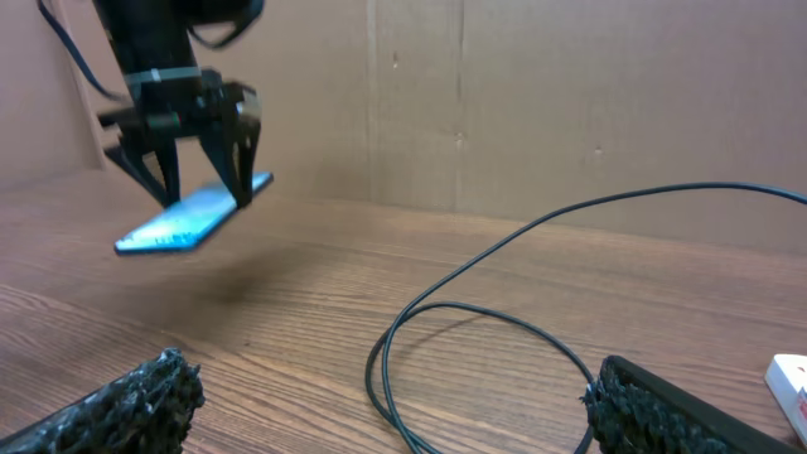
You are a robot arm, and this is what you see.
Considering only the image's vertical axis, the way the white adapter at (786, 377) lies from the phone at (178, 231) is down.
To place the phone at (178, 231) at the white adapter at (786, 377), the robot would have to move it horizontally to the right in the image.
